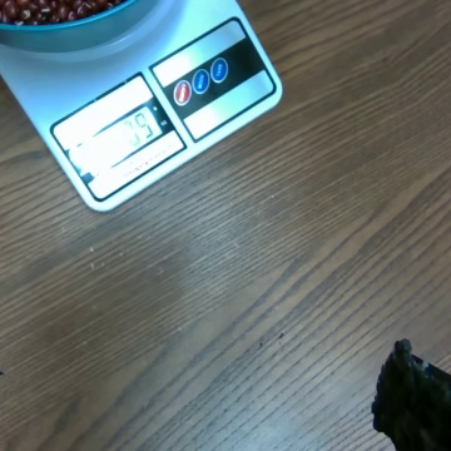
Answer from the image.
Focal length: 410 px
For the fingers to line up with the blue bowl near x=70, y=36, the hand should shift 59 mm to the left.
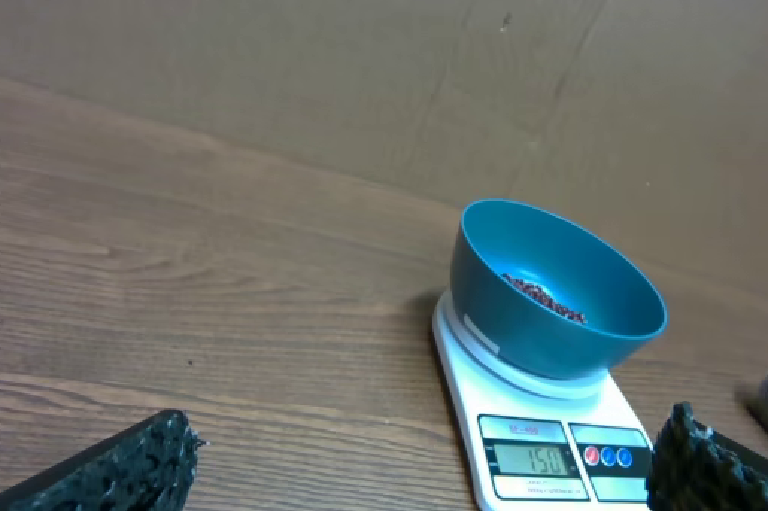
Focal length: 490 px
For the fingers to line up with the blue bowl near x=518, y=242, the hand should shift 77 mm to the right.
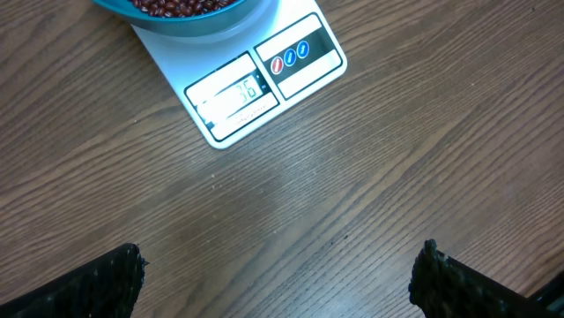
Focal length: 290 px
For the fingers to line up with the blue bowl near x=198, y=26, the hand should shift 59 mm to the left.
